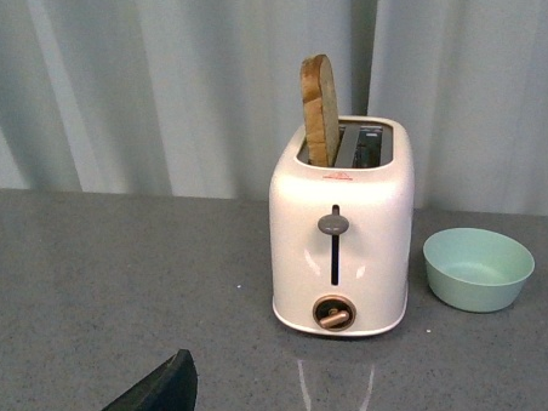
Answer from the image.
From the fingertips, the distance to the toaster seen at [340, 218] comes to 28 centimetres.
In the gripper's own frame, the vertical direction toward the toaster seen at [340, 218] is down.
